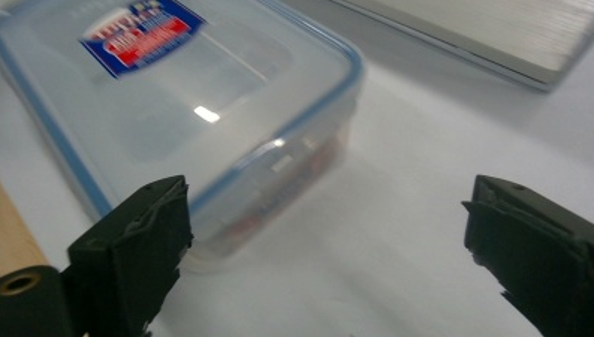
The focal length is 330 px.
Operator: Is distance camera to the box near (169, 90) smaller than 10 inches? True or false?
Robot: true
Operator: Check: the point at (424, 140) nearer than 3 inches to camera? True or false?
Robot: false
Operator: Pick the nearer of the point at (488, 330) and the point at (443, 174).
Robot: the point at (488, 330)
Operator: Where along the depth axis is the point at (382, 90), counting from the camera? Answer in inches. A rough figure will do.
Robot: 9 inches
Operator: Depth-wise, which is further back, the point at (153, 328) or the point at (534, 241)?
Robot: the point at (153, 328)
